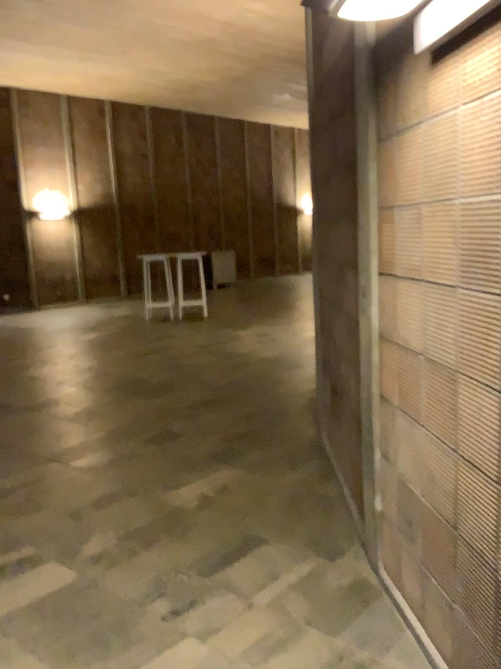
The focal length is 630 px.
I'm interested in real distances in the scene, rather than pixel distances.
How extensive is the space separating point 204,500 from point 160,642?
1.27 meters

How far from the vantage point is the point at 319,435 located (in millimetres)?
4454

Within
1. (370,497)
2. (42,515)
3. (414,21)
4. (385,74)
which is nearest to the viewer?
(414,21)

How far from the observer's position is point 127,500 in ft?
12.1

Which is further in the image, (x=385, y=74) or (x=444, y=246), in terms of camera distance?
(x=385, y=74)

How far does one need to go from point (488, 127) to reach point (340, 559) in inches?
80.6

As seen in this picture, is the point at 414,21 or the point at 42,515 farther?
the point at 42,515

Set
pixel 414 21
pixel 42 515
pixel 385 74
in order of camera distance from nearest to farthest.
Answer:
pixel 414 21
pixel 385 74
pixel 42 515

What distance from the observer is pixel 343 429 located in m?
3.47

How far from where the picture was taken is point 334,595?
2.63m

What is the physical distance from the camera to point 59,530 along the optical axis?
335cm

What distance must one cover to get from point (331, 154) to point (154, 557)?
2437 millimetres

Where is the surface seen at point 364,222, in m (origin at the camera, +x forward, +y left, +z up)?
(2.62, -0.47, 0.46)

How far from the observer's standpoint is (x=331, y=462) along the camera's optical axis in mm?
4043

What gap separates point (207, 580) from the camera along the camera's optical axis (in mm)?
2794

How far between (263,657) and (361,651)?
13.9 inches

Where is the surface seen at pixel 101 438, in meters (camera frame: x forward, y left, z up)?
(4.79, 1.13, -0.79)

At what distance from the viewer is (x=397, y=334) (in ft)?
7.78

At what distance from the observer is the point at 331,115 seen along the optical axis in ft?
12.1

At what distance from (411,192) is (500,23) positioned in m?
0.67

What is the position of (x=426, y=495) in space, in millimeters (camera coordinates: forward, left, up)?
(2163, -603, -549)

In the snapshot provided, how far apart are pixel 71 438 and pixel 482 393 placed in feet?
12.2
